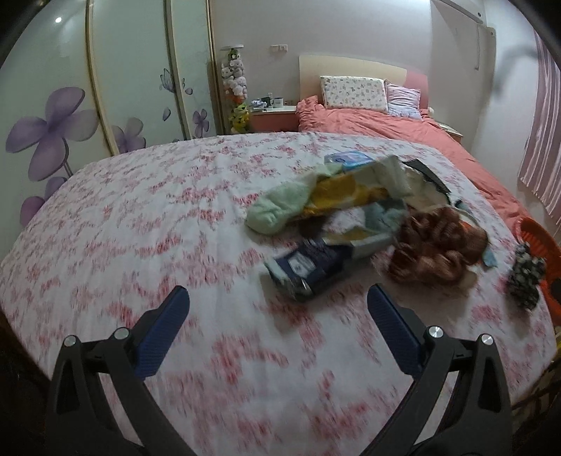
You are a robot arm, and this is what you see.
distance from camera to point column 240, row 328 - 15 cm
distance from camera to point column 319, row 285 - 16 cm
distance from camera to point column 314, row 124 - 135 cm
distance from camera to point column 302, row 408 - 11 cm
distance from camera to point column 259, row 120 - 186 cm
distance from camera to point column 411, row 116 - 165 cm
